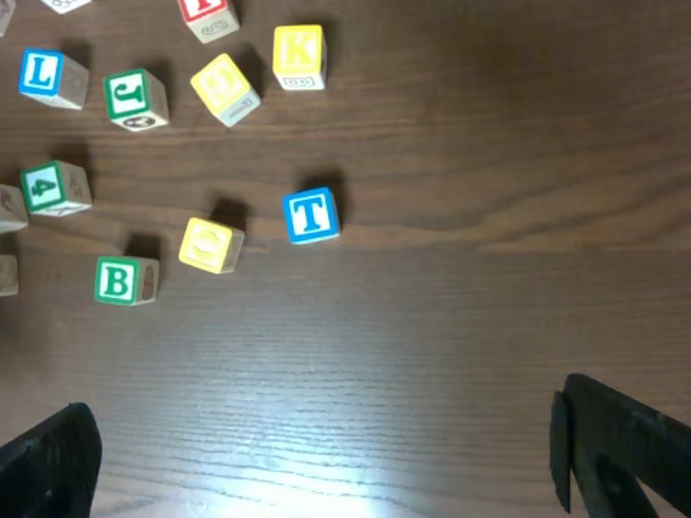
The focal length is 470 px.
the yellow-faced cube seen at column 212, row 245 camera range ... 29.3 centimetres
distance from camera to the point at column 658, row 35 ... 30.3 centimetres
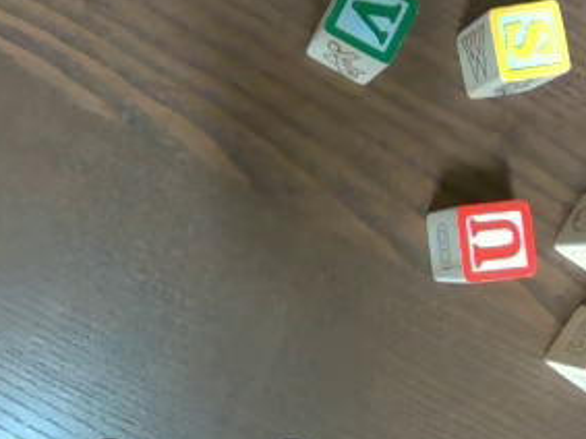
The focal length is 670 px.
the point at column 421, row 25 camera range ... 31.1 centimetres
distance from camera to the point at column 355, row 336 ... 29.5 centimetres
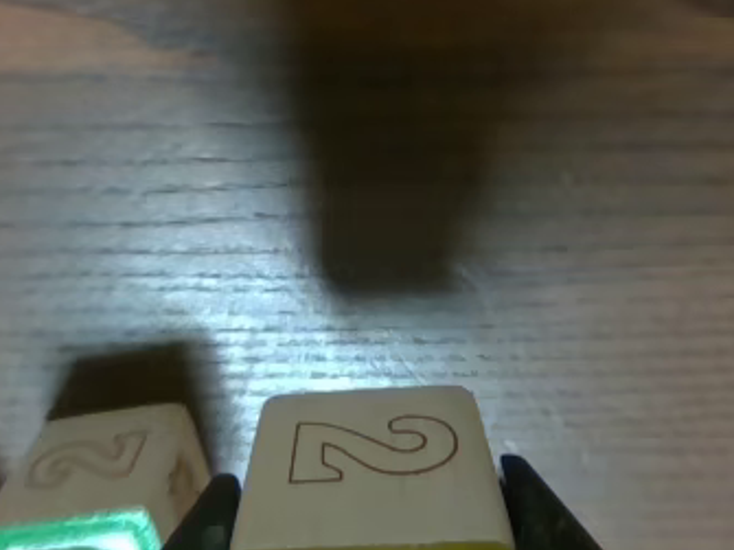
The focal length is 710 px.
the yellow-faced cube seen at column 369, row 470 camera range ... 8.0 centimetres
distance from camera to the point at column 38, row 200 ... 12.1 centimetres
